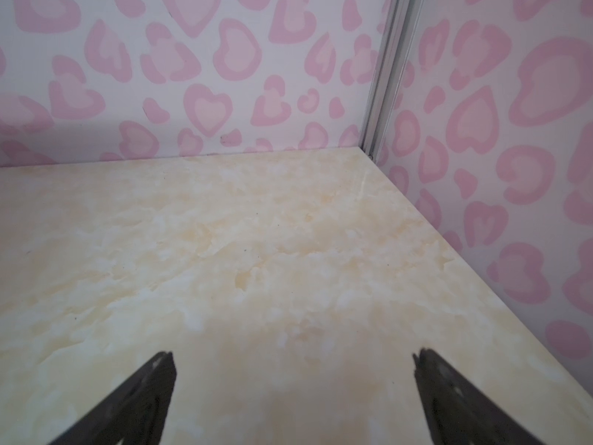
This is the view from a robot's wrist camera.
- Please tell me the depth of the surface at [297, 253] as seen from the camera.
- ~10.5 in.
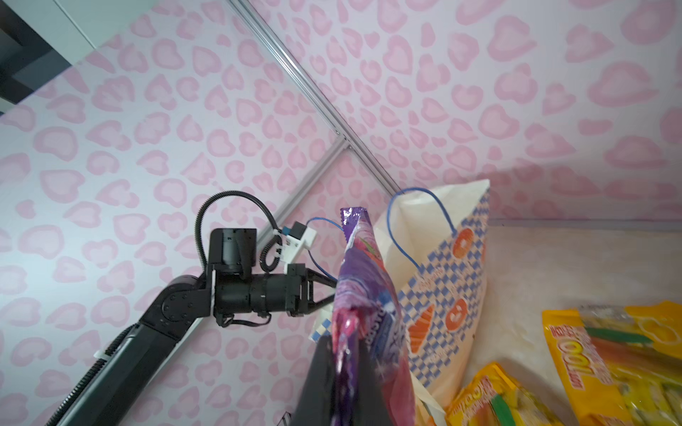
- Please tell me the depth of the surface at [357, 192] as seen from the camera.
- ~32.3 in.
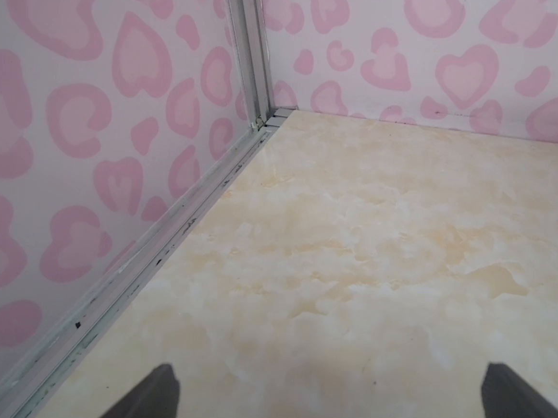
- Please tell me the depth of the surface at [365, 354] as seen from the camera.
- ~8.1 in.
